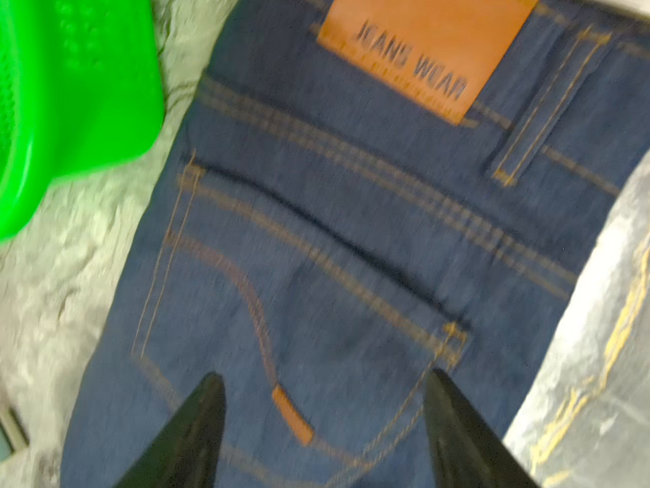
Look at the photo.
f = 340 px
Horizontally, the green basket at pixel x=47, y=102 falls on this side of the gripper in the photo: left
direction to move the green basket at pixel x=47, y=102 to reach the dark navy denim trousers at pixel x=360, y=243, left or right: right
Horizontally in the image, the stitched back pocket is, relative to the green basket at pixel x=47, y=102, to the right.
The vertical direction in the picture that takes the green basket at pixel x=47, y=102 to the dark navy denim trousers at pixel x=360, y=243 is down.
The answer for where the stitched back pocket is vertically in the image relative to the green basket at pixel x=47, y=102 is down.
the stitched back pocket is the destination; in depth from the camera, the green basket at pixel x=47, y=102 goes farther
